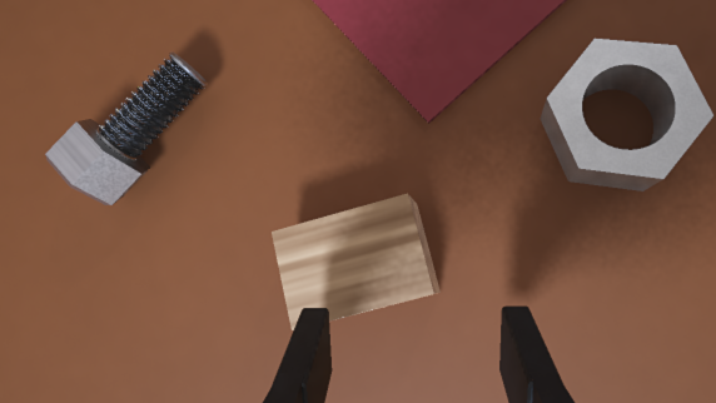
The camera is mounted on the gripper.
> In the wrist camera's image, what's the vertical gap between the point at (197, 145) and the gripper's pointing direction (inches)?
Up 1.5 inches
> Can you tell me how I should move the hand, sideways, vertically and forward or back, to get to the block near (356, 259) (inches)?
Left 0.7 inches / up 0.6 inches / forward 0.7 inches
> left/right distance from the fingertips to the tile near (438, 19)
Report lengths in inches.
Right 0.3 inches
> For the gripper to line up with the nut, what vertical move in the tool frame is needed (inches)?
Up 2.5 inches
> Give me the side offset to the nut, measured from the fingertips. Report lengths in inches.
Right 2.6 inches
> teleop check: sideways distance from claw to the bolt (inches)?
Left 3.7 inches
